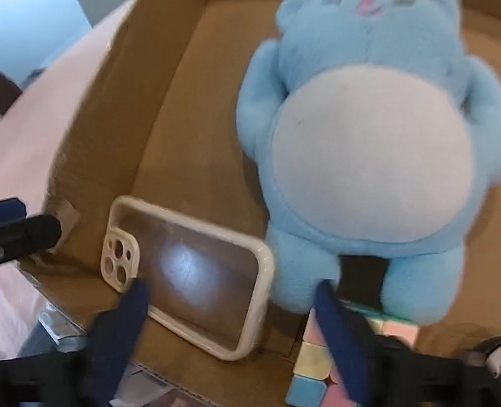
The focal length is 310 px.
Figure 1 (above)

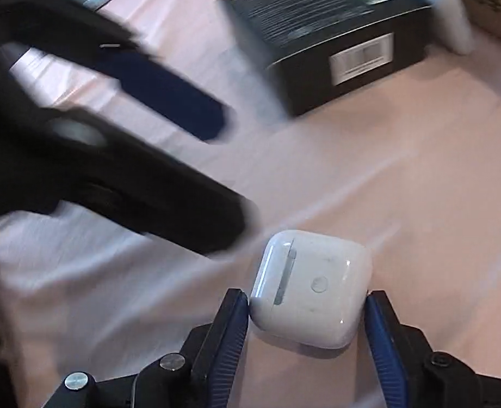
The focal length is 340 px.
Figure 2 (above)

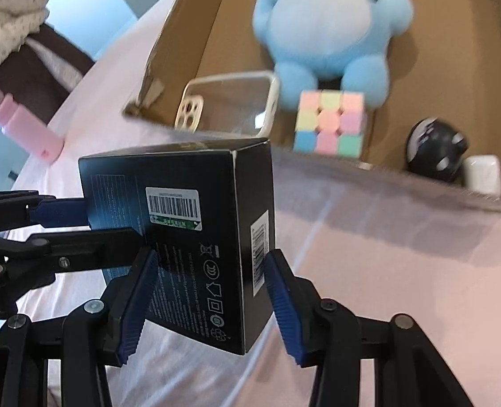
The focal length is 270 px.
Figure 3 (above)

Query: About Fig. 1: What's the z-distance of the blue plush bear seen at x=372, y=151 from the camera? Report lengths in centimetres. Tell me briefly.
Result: Estimated at 12.3 centimeters.
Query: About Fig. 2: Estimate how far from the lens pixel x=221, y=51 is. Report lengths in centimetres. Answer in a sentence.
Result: I'd say 23.0 centimeters.
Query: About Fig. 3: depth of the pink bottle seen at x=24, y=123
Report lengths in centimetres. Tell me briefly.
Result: Approximately 35.9 centimeters.
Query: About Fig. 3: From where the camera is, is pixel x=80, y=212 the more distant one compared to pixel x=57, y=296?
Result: No.
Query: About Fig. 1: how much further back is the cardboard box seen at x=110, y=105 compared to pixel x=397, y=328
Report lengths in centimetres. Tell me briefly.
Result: Something like 7.9 centimeters.
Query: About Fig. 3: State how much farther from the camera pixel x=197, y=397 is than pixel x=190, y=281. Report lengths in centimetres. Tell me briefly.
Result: By about 7.8 centimeters.
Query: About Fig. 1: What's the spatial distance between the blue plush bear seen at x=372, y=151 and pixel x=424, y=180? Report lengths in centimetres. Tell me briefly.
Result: Best guess: 2.7 centimeters.
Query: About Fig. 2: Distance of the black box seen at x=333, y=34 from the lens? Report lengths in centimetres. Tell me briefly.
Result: Approximately 14.8 centimeters.
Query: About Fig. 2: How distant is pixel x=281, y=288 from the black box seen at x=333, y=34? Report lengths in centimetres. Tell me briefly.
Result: About 12.3 centimeters apart.
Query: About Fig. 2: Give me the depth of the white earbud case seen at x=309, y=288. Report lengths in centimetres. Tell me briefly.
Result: Estimated at 11.2 centimeters.
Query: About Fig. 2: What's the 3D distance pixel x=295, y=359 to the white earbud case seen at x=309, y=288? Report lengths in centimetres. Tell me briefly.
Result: Estimated: 3.2 centimeters.
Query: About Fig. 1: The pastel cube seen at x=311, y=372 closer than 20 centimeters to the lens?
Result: Yes.
